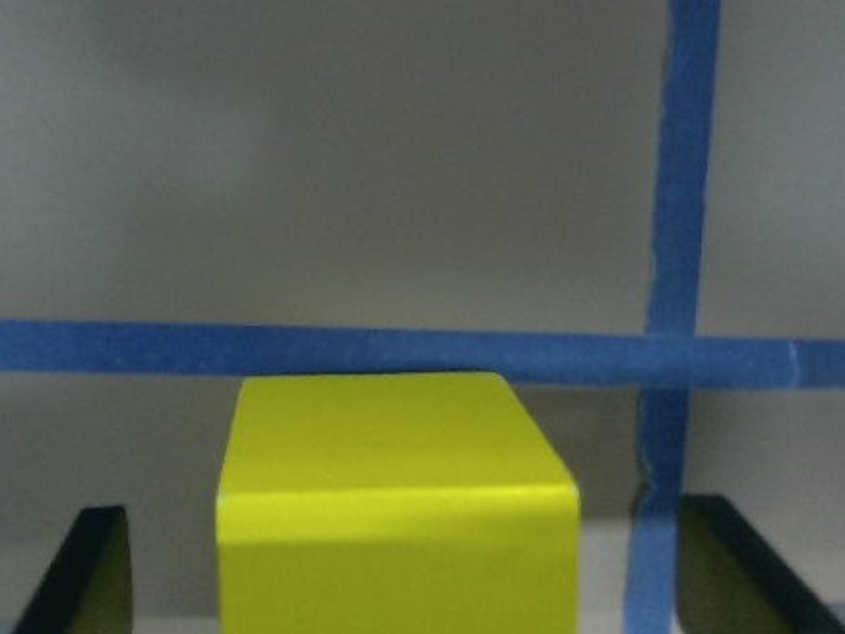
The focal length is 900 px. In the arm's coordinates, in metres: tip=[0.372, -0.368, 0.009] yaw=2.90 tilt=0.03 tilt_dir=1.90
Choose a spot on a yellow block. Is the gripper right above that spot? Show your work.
Yellow block: at (398, 508)
Where the gripper would land: (390, 490)
Error right in the picture ≈ -0.004 m
Error up in the picture ≈ 0.023 m (as if seen from straight overhead; perspective puts the point's pixel below the landing spot)
Picture right, in the arm's axes = (cos(yaw), sin(yaw)) = (cos(2.90), sin(2.90)) = (-0.971, 0.239)
Picture up, in the arm's axes = (-sin(yaw), cos(yaw)) = (-0.239, -0.971)
Move = error right × picture right + error up × picture up = -0.004 × (-0.971, 0.239) + 0.023 × (-0.239, -0.971) = (-0.002, -0.023) m
Goal = tip + move = (0.372, -0.368) + (-0.002, -0.023) = (0.370, -0.391) m
Distance to move = √((-0.002)² + (-0.023)²) = 0.023 m
Lined up (within 0.02 m)? 0.023 ≥ 0.02, so no
